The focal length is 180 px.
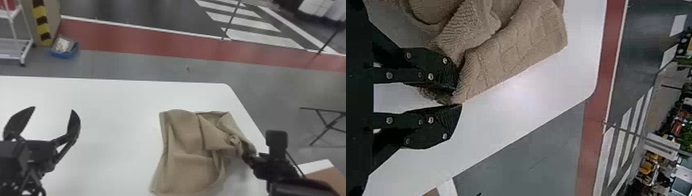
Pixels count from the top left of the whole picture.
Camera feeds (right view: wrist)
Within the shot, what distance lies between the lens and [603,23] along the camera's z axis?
43.9 centimetres

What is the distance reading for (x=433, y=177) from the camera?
25.1 cm

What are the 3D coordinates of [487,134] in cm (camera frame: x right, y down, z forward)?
(-5.6, 6.1, 29.2)

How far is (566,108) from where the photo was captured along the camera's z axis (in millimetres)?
431

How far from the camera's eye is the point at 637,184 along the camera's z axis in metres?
7.572

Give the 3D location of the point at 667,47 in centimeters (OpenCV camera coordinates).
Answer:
(444.5, -152.9, 533.4)

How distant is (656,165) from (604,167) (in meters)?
4.681

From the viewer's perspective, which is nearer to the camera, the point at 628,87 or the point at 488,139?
the point at 488,139

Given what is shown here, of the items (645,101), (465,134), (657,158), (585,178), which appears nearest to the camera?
(465,134)

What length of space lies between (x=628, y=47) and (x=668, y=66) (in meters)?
4.464

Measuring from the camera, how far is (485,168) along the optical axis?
4.750 ft

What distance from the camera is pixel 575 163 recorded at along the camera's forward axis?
9.087ft

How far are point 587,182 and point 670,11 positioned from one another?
14.847ft

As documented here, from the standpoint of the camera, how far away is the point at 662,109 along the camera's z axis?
7.719 m

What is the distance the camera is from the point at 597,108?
2.794 meters

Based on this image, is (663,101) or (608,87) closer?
(608,87)

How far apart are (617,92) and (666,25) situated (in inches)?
111.55
